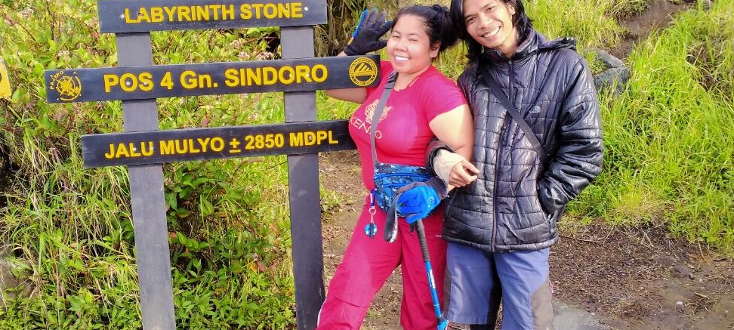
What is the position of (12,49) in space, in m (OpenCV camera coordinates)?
(-2.06, -0.67, 3.94)

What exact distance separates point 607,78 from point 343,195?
7.51 feet

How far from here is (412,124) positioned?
9.42ft

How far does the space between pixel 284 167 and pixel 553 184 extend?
2.48 metres

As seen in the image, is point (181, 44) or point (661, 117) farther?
point (661, 117)

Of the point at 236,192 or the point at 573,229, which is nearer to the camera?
the point at 236,192

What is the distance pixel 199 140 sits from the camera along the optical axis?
3.23 meters

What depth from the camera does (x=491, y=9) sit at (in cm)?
273

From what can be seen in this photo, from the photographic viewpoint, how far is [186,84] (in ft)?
10.3

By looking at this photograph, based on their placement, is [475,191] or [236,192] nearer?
[475,191]

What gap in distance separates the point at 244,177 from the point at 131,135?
1215 millimetres

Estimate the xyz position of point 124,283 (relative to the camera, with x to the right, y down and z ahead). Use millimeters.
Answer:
(-1358, 666, 3861)

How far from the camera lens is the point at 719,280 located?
450 centimetres

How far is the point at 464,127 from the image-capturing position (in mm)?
2809

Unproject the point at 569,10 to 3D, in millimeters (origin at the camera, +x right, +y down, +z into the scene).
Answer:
(1748, -1339, 6167)

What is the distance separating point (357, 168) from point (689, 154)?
2596mm

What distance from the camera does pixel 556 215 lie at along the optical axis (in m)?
2.83

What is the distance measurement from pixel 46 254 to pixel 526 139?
9.05 ft

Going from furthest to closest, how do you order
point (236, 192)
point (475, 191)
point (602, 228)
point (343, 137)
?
point (602, 228)
point (236, 192)
point (343, 137)
point (475, 191)

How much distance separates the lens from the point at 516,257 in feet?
9.10

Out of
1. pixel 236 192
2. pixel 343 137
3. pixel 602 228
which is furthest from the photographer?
pixel 602 228

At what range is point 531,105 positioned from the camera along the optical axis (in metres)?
2.72

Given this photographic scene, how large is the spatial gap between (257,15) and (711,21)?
4.46 meters
